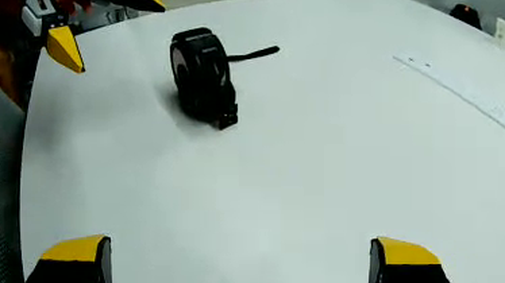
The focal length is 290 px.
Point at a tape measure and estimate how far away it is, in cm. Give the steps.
Position in the image: (204, 74)
Opposite edges: (204, 122), (224, 49)
Apparent size = √((224 − 204)² + (122 − 49)²) = 76 px
Physical size ≈ 8.2 cm
Depth = focal length × physical size / apparent size = 290 × 8.2 / 76 = 31.3 cm
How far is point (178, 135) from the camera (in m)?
0.294
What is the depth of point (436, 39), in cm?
54.9
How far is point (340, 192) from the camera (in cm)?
23.2
